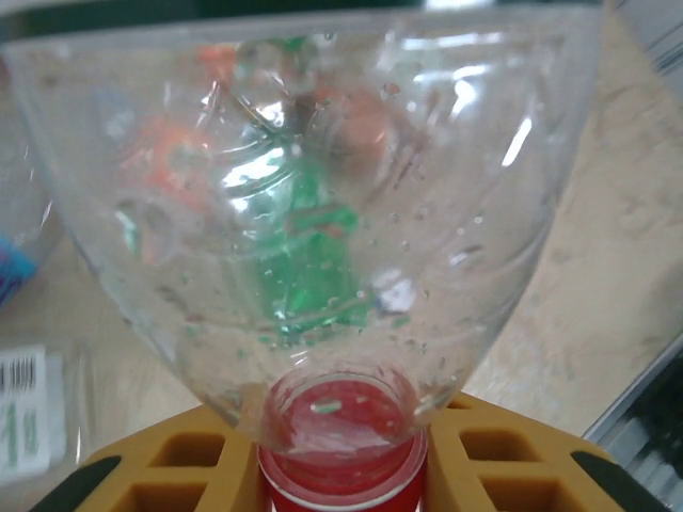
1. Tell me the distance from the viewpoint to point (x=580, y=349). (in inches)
13.7
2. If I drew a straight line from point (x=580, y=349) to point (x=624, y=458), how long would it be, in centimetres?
8.9
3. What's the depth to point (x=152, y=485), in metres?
0.057
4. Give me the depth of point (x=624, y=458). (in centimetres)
32.9
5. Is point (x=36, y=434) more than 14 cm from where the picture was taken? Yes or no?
yes
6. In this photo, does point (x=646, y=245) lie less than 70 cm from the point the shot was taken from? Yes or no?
yes
